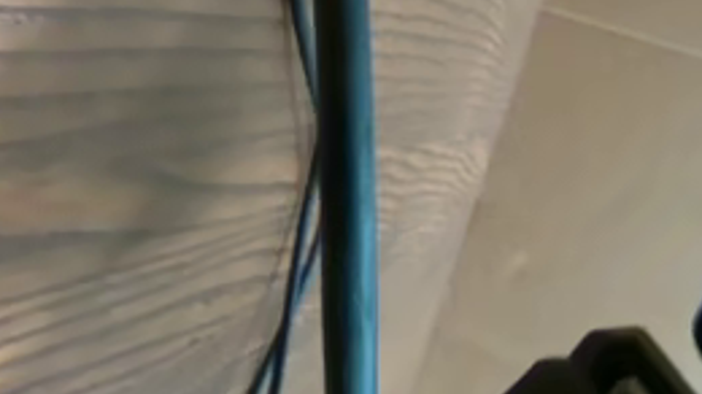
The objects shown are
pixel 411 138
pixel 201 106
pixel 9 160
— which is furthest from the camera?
pixel 411 138

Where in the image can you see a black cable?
(344, 255)

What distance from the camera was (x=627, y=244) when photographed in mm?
988

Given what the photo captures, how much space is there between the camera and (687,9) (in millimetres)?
953

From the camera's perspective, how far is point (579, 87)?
985 millimetres

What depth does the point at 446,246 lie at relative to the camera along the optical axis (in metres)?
0.859

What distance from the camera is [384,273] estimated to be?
54.1cm

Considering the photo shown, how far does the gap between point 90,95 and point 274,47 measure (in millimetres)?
84

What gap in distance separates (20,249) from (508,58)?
72.1cm

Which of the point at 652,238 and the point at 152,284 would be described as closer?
the point at 152,284

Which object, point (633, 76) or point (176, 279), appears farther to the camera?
point (633, 76)

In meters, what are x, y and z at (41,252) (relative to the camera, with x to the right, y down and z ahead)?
(-0.054, 0.010, 0.152)

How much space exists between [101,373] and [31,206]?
5.9cm

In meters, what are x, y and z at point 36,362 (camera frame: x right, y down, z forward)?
(-0.059, 0.031, 0.164)

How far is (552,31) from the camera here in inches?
38.83

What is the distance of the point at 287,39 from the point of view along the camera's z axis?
0.774 ft

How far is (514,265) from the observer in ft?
3.349

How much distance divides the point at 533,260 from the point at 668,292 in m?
0.155
